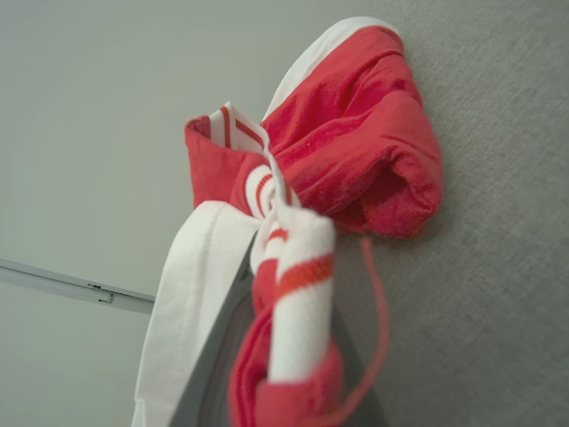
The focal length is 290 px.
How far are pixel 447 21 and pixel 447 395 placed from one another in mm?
183

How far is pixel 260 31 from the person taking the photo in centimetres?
51.9

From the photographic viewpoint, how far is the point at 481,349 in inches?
4.02

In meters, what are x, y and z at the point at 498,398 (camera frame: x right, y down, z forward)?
(0.068, 0.059, 0.095)

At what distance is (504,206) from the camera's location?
0.11 m

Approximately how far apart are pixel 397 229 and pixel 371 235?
0.03 m

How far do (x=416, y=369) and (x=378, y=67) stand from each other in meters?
0.14

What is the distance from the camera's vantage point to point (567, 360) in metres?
0.09

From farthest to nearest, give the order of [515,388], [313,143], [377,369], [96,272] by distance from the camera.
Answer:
1. [96,272]
2. [313,143]
3. [377,369]
4. [515,388]

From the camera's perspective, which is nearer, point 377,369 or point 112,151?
point 377,369

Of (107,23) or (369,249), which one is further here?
(107,23)

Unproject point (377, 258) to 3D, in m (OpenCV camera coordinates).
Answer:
(0.044, 0.021, 0.143)

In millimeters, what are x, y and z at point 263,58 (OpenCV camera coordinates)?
(-40, -290, 544)

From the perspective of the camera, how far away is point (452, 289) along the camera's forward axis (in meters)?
0.11

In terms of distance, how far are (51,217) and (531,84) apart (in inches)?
30.81

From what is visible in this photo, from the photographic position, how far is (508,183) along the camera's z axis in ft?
0.37

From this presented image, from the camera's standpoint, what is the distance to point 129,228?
67.5cm

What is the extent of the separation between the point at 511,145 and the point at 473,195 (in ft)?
0.08

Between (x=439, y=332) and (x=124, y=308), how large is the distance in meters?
0.86

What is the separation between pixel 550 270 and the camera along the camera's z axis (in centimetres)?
9.5

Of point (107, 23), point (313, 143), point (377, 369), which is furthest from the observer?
point (107, 23)

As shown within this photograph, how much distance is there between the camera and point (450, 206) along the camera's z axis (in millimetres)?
125
